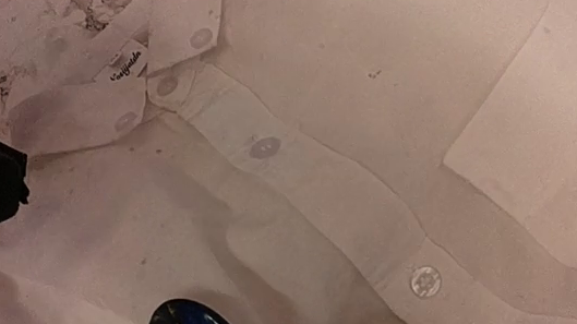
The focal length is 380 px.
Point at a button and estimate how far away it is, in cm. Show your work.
Pixel: (427, 282)
Endpoints: (425, 266), (425, 297)
Apparent size = 297 - 266 = 31 px
Actual size ≈ 1.1 cm
Distance from the camera = focal length × actual size / apparent size = 380 × 1.1 / 31 = 13.5 cm
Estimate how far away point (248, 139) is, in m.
0.159
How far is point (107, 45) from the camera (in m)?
0.203
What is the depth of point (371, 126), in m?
0.151
